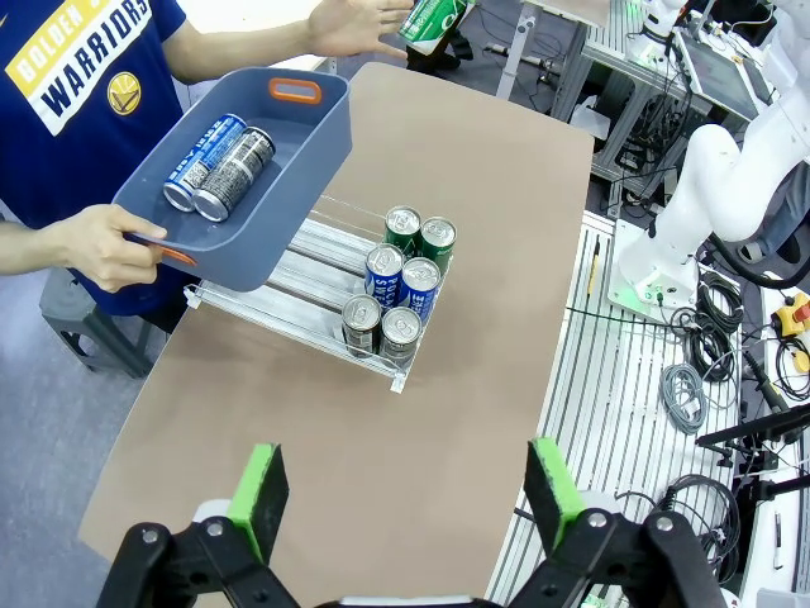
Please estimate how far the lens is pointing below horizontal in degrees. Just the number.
63

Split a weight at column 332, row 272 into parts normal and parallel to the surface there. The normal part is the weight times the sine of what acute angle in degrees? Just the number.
86

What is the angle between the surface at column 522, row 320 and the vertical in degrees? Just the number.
90

